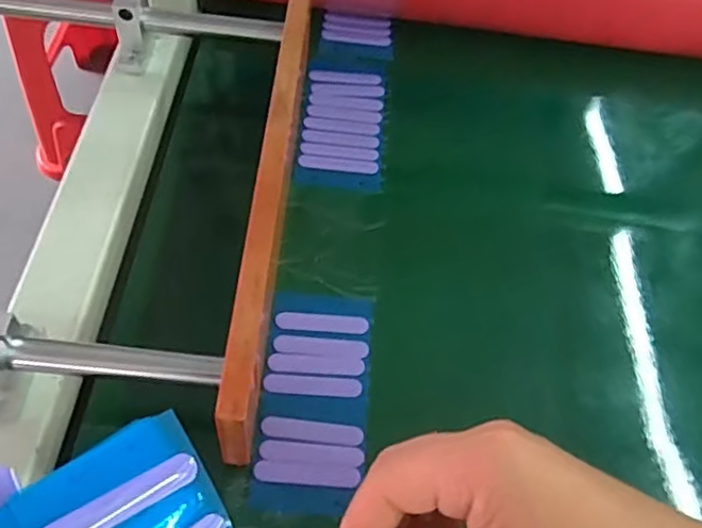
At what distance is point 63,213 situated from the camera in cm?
38.8

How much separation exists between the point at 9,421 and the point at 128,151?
175mm

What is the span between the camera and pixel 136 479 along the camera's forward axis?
0.711 feet

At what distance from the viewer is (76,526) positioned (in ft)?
0.67

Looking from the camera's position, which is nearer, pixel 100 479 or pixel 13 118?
pixel 100 479

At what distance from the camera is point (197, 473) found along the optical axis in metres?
0.23

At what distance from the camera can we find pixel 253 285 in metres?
0.31

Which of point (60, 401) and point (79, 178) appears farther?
point (79, 178)

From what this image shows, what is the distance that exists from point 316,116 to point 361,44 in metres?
0.08

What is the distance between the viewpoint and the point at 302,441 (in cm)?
33.9

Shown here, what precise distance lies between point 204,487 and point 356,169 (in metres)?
0.26

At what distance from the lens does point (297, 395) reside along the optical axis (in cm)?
35.5

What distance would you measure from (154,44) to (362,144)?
162mm

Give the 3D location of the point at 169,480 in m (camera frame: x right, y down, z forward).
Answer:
(-0.059, 0.071, 0.222)

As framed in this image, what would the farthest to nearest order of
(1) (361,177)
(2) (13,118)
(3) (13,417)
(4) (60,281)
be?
(2) (13,118) > (1) (361,177) > (4) (60,281) > (3) (13,417)

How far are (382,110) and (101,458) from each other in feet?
1.05

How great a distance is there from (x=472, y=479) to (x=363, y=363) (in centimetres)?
15.5

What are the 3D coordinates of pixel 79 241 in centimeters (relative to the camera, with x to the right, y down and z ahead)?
(-15.3, -1.3, 38.2)

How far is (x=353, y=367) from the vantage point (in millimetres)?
365

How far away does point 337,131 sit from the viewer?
0.46 meters

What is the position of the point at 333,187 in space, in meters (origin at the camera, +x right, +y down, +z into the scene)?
(-0.011, -0.048, 0.429)

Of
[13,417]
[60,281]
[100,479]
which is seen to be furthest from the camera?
[60,281]

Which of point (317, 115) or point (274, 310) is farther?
point (317, 115)
